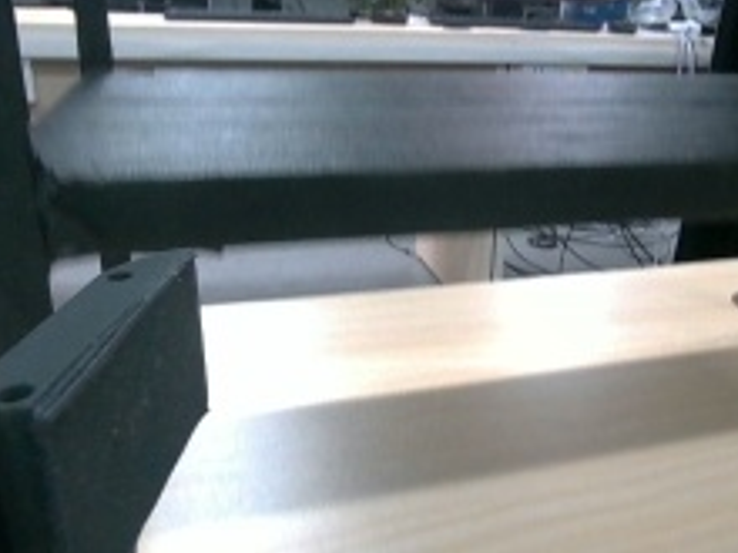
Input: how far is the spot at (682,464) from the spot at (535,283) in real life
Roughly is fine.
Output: Approximately 17 centimeters.
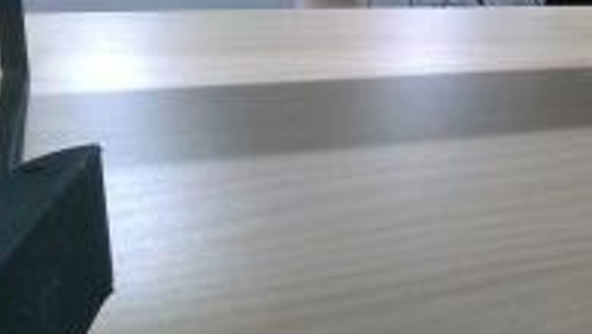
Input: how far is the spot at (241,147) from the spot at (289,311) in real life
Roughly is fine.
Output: Approximately 8 centimeters.
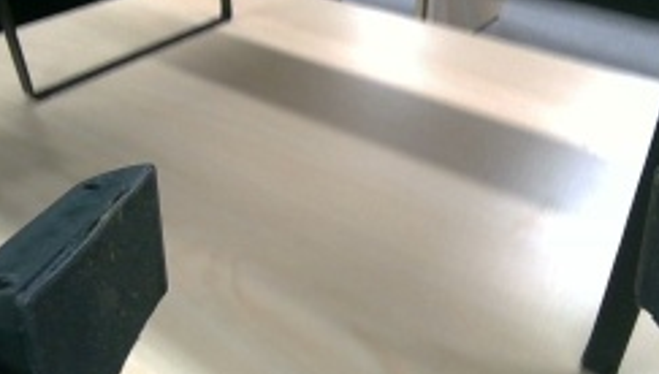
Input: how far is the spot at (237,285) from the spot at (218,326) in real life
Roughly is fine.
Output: Approximately 2 centimeters.
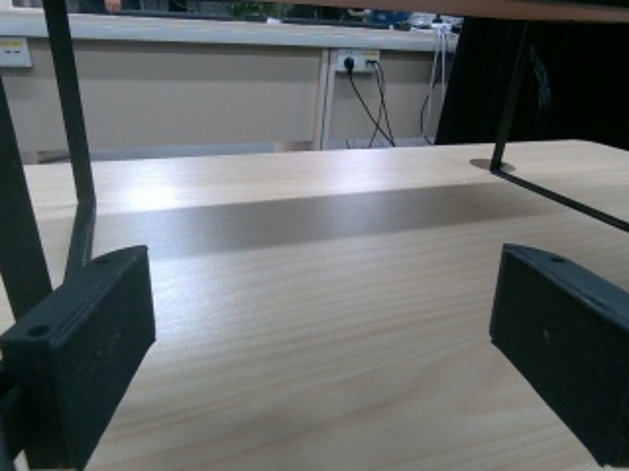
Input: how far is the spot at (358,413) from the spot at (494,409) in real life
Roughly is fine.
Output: Approximately 4 centimeters.
